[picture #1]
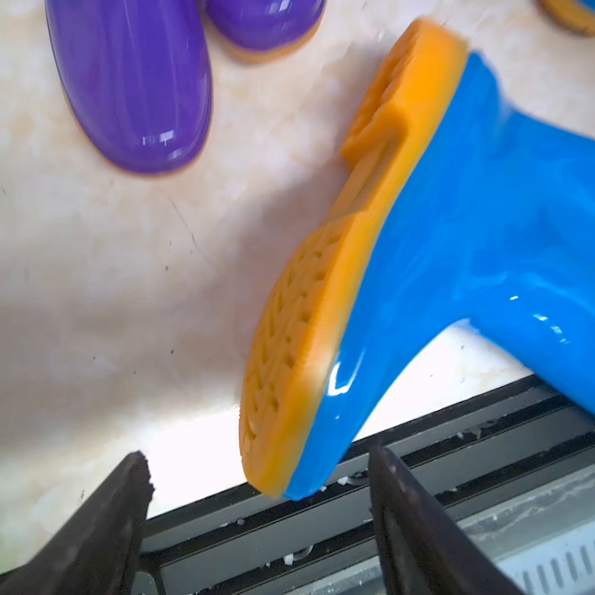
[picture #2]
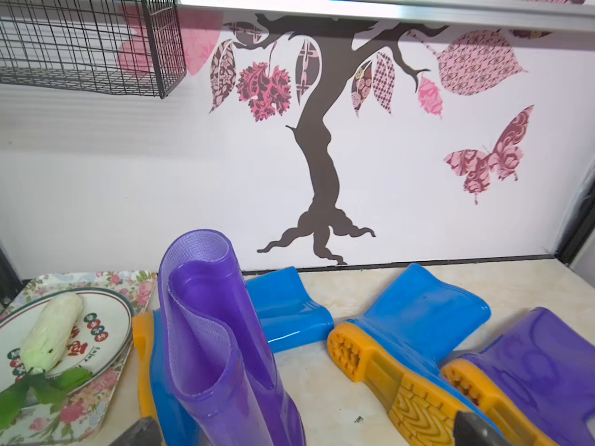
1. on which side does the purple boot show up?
right
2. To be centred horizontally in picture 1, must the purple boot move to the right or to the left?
right
